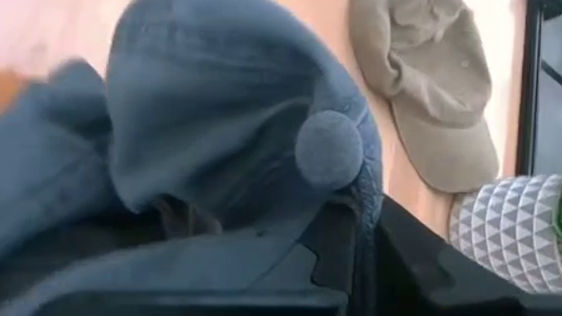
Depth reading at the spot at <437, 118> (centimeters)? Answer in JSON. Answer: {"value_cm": 44.1}
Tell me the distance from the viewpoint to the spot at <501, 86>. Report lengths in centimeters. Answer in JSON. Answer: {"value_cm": 57.8}
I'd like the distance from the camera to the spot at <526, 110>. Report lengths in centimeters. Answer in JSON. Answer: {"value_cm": 59.2}
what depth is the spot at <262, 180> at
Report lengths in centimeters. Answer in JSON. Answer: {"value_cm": 13.0}
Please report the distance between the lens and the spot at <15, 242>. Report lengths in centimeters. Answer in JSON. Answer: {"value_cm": 20.9}
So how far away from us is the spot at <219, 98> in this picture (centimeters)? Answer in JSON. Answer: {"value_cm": 13.2}
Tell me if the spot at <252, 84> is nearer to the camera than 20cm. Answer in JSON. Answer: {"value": true}
